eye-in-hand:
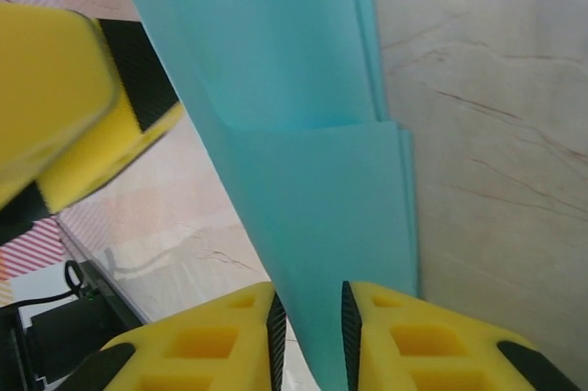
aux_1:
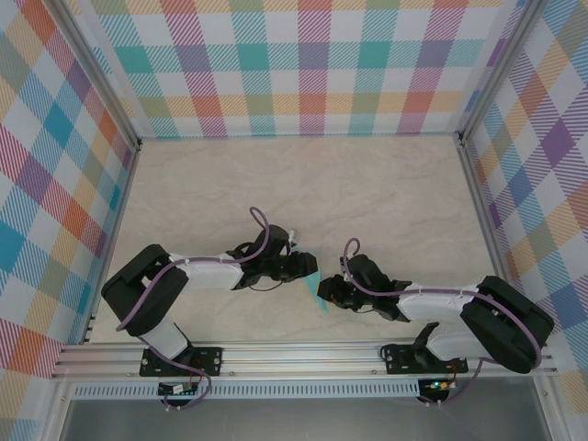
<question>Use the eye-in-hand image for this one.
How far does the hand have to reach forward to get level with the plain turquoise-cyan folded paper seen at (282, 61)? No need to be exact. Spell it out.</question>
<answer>thirty-five millimetres</answer>
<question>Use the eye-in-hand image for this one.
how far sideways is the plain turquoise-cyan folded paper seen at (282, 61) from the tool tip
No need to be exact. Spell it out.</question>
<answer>eight millimetres to the left</answer>
